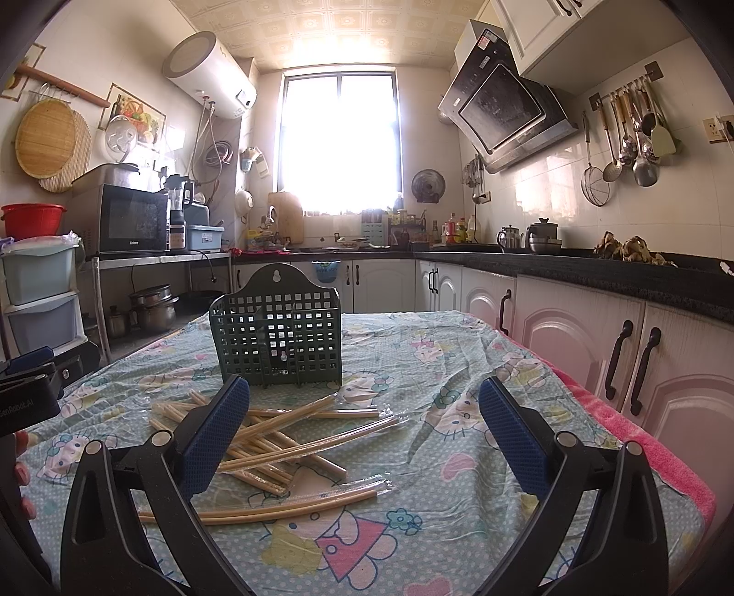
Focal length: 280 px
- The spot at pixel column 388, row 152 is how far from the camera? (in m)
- 2.31m
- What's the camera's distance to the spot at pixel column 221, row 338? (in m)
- 0.34m
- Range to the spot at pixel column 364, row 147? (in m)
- 2.30m
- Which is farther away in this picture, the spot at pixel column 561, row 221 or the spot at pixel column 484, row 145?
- The spot at pixel column 484, row 145
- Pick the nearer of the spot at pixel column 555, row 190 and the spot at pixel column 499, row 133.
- The spot at pixel column 555, row 190
